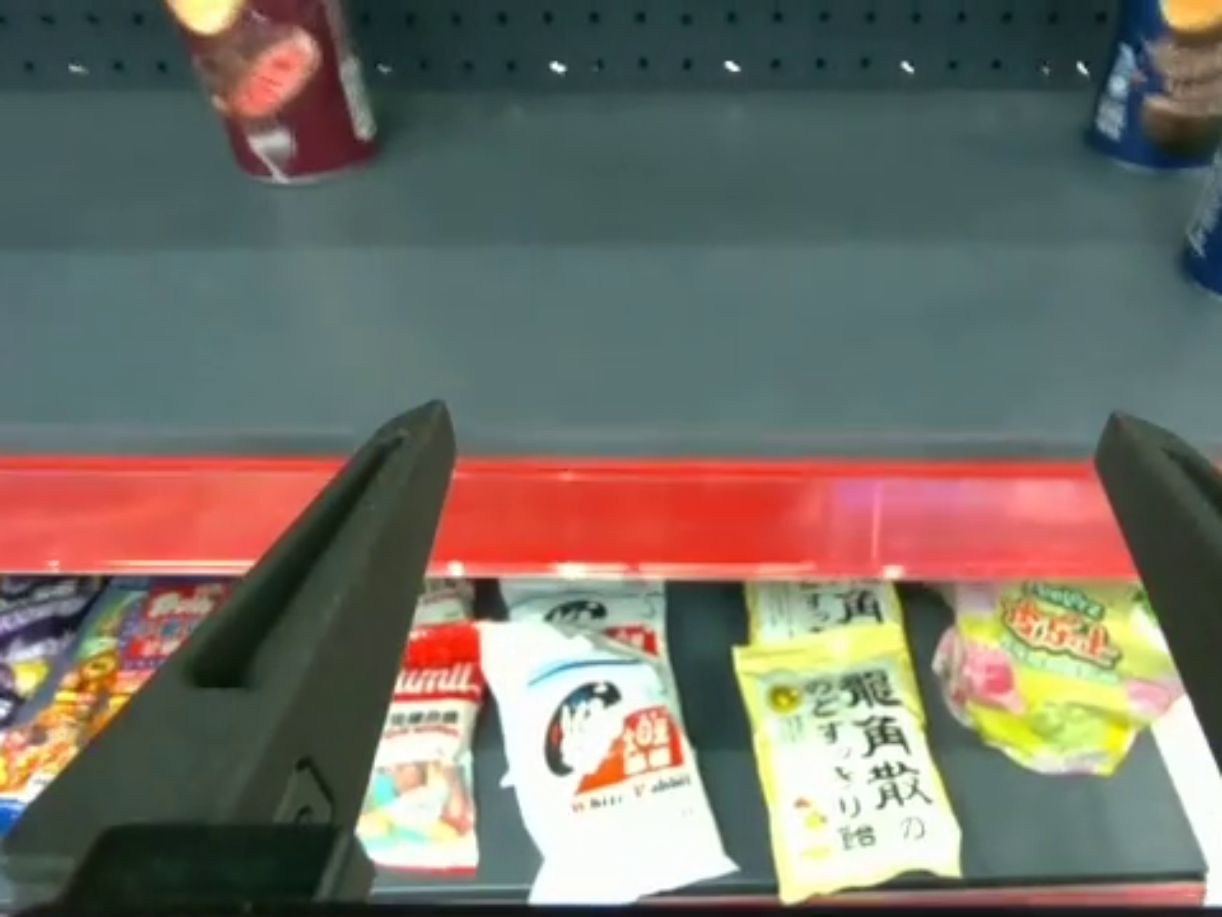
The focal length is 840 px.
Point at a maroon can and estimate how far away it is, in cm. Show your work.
Position in the image: (276, 62)
Endpoints: (209, 101), (351, 53)
Size in the image = √((351 − 209)² + (101 − 53)²) = 150 px
Physical size ≈ 5.5 cm
Depth = focal length × physical size ÷ size in the image = 840 × 5.5 ÷ 150 = 30.8 cm
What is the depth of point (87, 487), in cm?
23.1
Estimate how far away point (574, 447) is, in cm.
23.4
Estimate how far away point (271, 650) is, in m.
0.083
